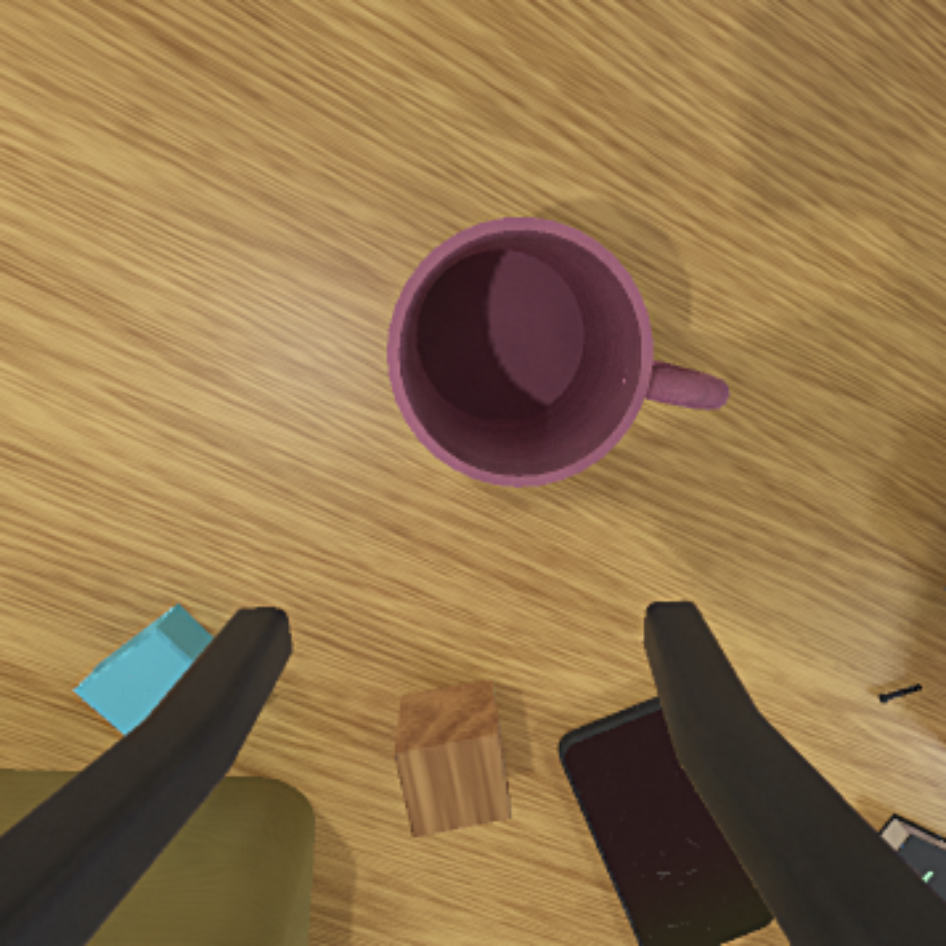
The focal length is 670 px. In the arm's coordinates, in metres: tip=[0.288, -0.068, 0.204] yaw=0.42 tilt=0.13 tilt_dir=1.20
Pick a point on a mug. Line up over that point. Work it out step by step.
Mug: at (528, 353)
Going straight down, the gripper lands at: (460, 443)
Error right in the image ~ 0.027 m
Error up in the image ~ 0.035 m
Image right, in the arm's axes = (cos(yaw), sin(yaw)) = (cos(0.42), sin(0.42)) = (0.913, 0.408)
Image up, in the arm's axes = (-sin(yaw), cos(yaw)) = (-0.408, 0.913)
Move = error right * image right + error up * image up = 0.027 * (0.913, 0.408) + 0.035 * (-0.408, 0.913) = (0.010, 0.043) m
Goal = tip + move = (0.288, -0.068) + (0.010, 0.043) = (0.298, -0.025) m
Distance to move = sqrt(0.010**2 + 0.043**2) = 0.044 m
Lined up to begin with (within 0.02 m)? 0.044 >= 0.02, so no
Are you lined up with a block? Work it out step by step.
Block: at (451, 759)
Going straight down, the gripper lands at: (460, 443)
Error right in the image ~ -0.008 m
Error up in the image ~ -0.114 m
Image right, in the arm's axes = (cos(yaw), sin(yaw)) = (cos(0.42), sin(0.42)) = (0.913, 0.408)
Image up, in the arm's axes = (-sin(yaw), cos(yaw)) = (-0.408, 0.913)
Move = error right * image right + error up * image up = -0.008 * (0.913, 0.408) + (-0.114) * (-0.408, 0.913) = (0.039, -0.107) m
Goal = tip + move = (0.288, -0.068) + (0.039, -0.107) = (0.327, -0.175) m
Distance to move = sqrt(0.039**2 + (-0.107)**2) = 0.114 m
Lined up (within 0.02 m)? 0.114 >= 0.02, so no
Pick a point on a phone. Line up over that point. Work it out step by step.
Phone: at (658, 833)
Going straight down, the gripper lands at: (460, 443)
Error right in the image ~ 0.085 m
Error up in the image ~ -0.188 m
Image right, in the arm's axes = (cos(yaw), sin(yaw)) = (cos(0.42), sin(0.42)) = (0.913, 0.408)
Image up, in the arm's axes = (-sin(yaw), cos(yaw)) = (-0.408, 0.913)
Move = error right * image right + error up * image up = 0.085 * (0.913, 0.408) + (-0.188) * (-0.408, 0.913) = (0.154, -0.137) m
Goal = tip + move = (0.288, -0.068) + (0.154, -0.137) = (0.442, -0.205) m
Distance to move = sqrt(0.154**2 + (-0.137)**2) = 0.206 m
Lined up to begin with (within 0.02 m)? 0.206 >= 0.02, so no
